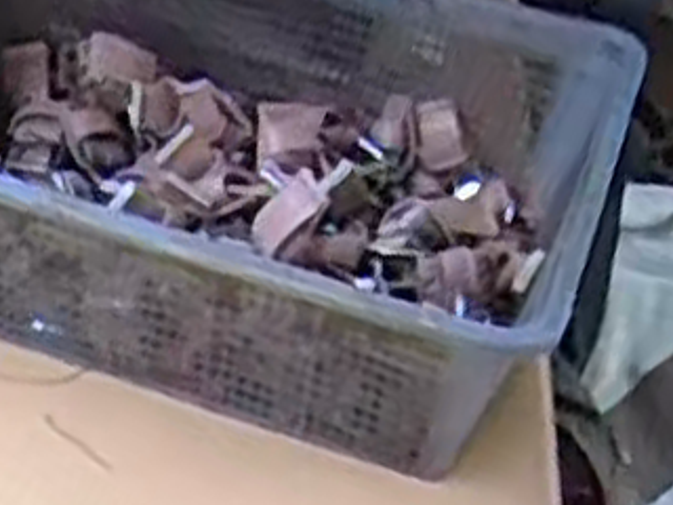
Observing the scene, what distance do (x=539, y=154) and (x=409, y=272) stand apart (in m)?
0.122

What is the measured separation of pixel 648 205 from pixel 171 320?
801 mm

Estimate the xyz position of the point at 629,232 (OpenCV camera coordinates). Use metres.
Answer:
(0.237, -0.015, 1.270)

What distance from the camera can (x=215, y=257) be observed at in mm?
490

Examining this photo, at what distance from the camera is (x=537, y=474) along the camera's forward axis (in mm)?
546

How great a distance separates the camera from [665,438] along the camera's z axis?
1187 mm

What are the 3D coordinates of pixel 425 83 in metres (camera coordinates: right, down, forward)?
(0.038, -0.074, 0.678)

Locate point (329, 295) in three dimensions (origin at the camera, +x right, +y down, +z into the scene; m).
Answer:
(-0.003, 0.014, 0.484)

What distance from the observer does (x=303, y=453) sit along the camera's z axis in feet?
1.805

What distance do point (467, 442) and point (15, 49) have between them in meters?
0.304

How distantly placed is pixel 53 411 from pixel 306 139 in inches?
6.04

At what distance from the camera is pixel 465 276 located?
1.911 feet

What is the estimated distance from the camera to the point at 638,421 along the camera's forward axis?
1.189 meters

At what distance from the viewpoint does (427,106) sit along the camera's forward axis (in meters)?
0.679

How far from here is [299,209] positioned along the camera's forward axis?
546mm

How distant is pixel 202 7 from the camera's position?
2.268 ft
